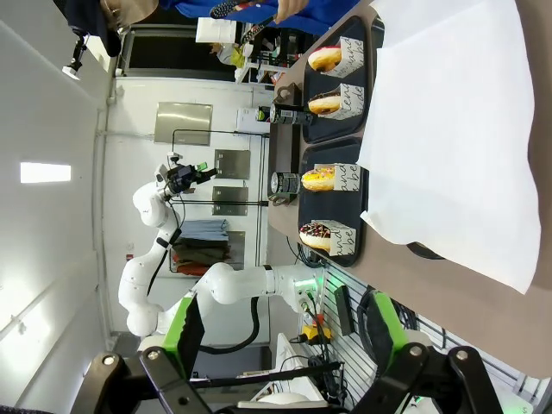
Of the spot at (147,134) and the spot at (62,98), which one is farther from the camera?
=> The spot at (147,134)
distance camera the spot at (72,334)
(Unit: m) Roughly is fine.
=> 2.9 m
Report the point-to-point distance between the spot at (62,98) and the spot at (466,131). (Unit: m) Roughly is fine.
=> 3.7 m
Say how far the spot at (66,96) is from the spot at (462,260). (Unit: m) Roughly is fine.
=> 3.9 m
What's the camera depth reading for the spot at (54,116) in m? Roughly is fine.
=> 2.6 m
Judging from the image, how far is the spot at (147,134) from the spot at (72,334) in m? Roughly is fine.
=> 3.0 m
